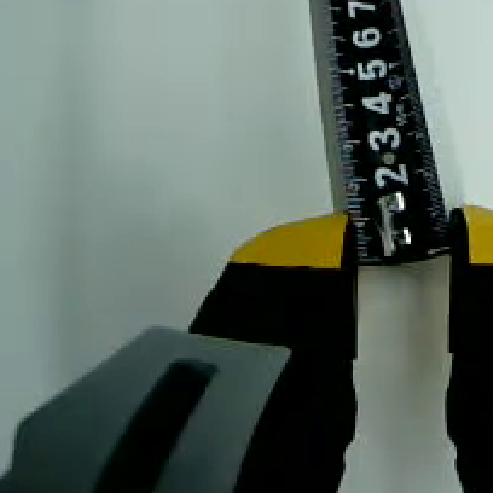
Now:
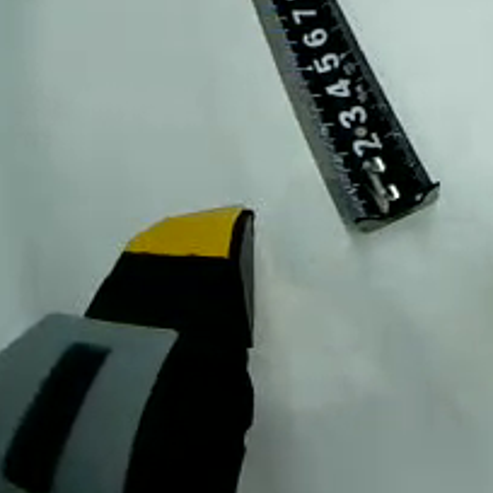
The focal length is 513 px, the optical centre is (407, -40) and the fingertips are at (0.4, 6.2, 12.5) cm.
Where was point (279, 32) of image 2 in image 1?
[326, 22]
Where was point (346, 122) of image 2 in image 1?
[375, 143]
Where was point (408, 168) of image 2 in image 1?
[430, 215]
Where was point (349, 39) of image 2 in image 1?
[403, 49]
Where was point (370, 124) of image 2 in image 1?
[402, 153]
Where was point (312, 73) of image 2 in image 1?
[352, 78]
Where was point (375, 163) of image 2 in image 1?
[395, 199]
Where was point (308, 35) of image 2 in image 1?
[359, 32]
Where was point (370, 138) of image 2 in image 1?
[397, 169]
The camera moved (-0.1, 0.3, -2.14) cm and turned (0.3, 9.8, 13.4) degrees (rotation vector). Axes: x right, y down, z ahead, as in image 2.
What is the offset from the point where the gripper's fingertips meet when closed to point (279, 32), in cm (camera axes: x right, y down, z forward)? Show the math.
In image 1: (326, 22)
Lens distortion: too large to triangulate
Depth by eye ~ 17.5 cm
Right of the camera = (x - centre x) * depth / focal length = (279 - 407) * 17.5 / 513 = -4.4 cm
Down from the camera = (y - centre y) * depth / focal length = (32 - (-40)) * 17.5 / 513 = 2.5 cm
From the fingertips = (right, down, depth) - fingertips = (-4.4, 2.5, 17.5) - (0.4, 6.2, 12.5) = (-4.8, -3.7, 5.0) cm
Is that point where the fingertips would close? no
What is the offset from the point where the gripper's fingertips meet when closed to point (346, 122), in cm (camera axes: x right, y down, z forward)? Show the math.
In image 1: (375, 143)
Lens distortion: small
Without the rotation = (375, 143) rotated by (-0.3, -9.8, -13.4) degrees = (331, 162)
Disparity in y = 162 - 122 = 40 px
Pixels from centre = 162 - (-40) = 202 px
Depth = (focal length * move down - pixels from centre * move ahead) / disparity = (513 * 0.3 - 202 * (-2.14)) / 40 = (153.9 - (-432.28)) / 40 = 586.18 / 40 = 14.7 cm
Right of the camera ~ -1.8 cm
Down from the camera ~ 4.8 cm
From the fingertips = (right, down, depth) - fingertips = (-1.8, 4.8, 14.7) - (0.4, 6.2, 12.5) = (-2.2, -1.4, 2.2) cm
Is that point where the fingertips would close? no
